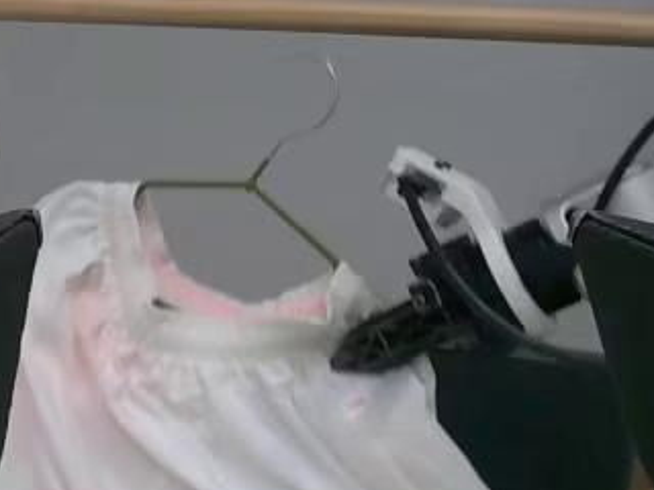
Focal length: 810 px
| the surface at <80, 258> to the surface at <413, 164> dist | 22.9 cm |
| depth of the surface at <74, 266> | 52.1 cm |
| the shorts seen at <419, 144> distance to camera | No shorts in view |
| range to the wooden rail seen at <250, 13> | 60.2 cm |
